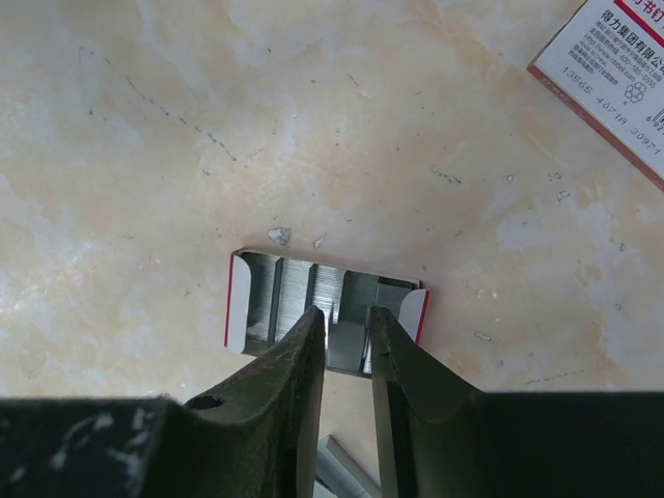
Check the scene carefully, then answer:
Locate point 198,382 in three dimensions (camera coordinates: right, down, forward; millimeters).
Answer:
(-56, 56, 192)

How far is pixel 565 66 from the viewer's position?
0.425 feet

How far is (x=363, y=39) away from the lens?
14.8 centimetres

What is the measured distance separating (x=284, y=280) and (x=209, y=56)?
8.3 centimetres

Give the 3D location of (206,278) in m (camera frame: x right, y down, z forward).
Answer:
(-0.049, 0.012, 0.180)

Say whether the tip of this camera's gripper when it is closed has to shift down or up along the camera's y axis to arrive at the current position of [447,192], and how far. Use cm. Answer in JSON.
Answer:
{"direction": "up", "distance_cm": 4.1}

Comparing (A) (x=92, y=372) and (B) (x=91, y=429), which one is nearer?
(B) (x=91, y=429)

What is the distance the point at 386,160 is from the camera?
0.156 meters

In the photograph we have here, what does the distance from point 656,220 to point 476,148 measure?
0.217ft

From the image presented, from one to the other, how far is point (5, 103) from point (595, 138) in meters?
0.213

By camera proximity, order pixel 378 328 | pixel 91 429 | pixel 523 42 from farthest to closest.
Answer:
pixel 523 42
pixel 378 328
pixel 91 429

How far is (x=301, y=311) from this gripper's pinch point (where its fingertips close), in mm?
26

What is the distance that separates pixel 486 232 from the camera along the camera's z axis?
0.156 m

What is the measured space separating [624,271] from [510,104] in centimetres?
7.1

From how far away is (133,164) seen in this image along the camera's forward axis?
17.3 cm

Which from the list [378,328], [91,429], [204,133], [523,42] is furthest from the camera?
[204,133]

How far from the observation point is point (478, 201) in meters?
0.154

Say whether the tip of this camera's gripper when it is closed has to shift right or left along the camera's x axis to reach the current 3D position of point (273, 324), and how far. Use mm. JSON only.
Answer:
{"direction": "left", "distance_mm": 28}

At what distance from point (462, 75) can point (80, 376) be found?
0.650ft

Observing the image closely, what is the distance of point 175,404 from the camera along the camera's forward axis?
0.034 metres

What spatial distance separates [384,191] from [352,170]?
1.4cm

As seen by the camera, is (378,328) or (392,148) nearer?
(378,328)

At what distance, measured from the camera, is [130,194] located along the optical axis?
0.176 m

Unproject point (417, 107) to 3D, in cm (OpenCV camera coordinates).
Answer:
(2.9, -4.8, 15.0)

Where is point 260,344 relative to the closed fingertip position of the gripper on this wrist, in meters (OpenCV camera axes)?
(-0.033, 0.015, 0.025)

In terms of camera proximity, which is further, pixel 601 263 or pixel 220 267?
pixel 220 267

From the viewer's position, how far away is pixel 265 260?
16.5 centimetres
